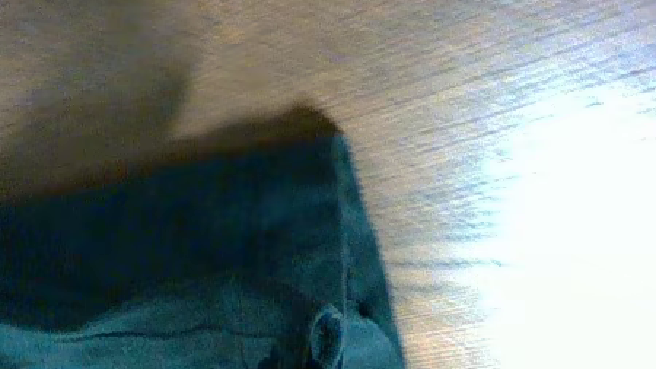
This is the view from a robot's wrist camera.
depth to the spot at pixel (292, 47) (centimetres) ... 13.9
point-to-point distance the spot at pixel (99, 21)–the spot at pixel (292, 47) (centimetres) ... 5.9
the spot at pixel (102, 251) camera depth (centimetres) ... 16.6
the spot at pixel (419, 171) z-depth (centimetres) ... 15.1
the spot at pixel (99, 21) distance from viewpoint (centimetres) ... 13.9
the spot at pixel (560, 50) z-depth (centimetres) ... 13.5
